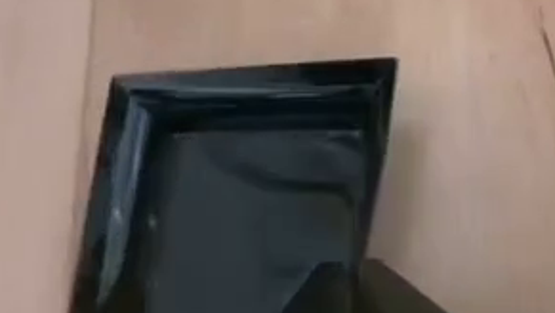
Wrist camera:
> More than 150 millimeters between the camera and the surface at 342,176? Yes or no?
No
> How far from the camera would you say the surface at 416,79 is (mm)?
127
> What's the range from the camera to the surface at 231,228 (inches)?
5
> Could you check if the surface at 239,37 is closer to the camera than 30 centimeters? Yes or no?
Yes
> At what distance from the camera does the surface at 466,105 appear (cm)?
12
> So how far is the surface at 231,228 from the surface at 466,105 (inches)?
2
